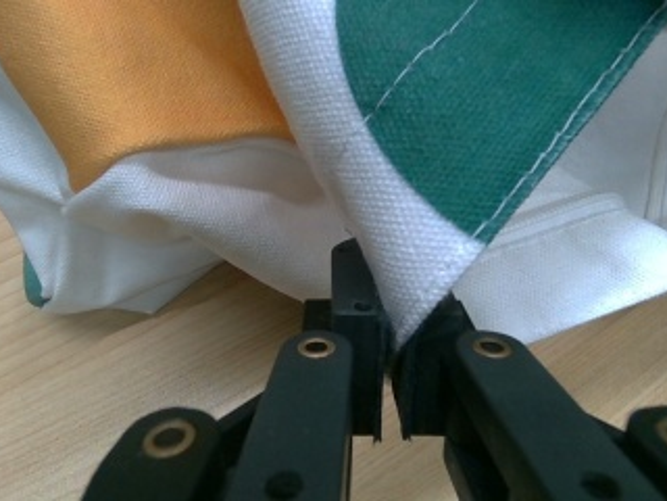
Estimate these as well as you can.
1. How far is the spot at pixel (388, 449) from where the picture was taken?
15.5 cm
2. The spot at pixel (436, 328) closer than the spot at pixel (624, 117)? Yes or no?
Yes
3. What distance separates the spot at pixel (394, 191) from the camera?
7.5 cm
